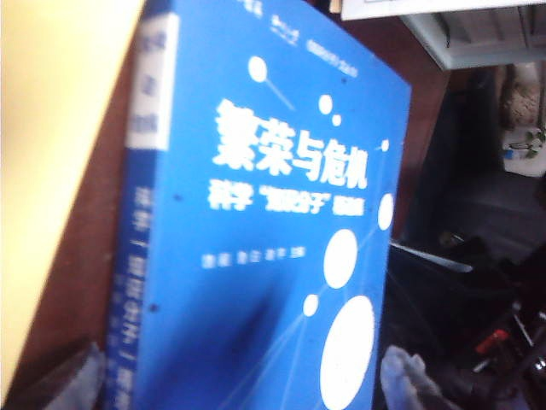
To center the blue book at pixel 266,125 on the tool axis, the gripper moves 0.004 m to the right and 0.040 m up.
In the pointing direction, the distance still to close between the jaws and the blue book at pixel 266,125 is 0.061 m.
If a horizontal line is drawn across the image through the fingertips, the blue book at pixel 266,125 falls above it.
